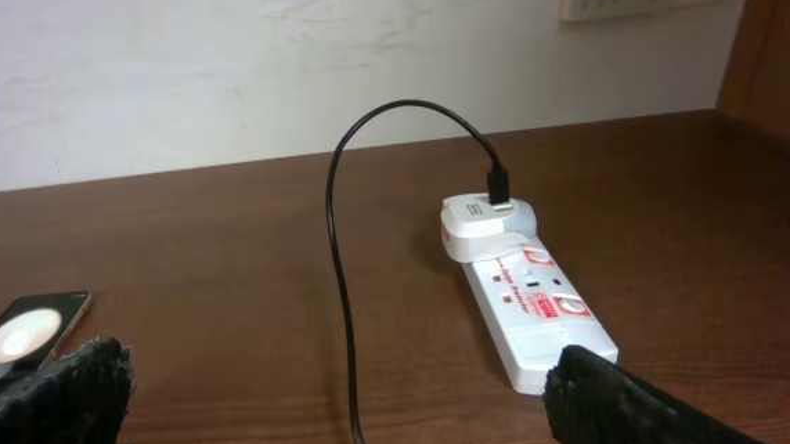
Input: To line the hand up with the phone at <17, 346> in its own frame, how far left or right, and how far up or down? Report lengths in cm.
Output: Move the gripper 25.3 centimeters left and 17.4 centimeters down.
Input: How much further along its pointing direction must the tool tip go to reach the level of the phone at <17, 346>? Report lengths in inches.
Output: Still 7.5 inches.
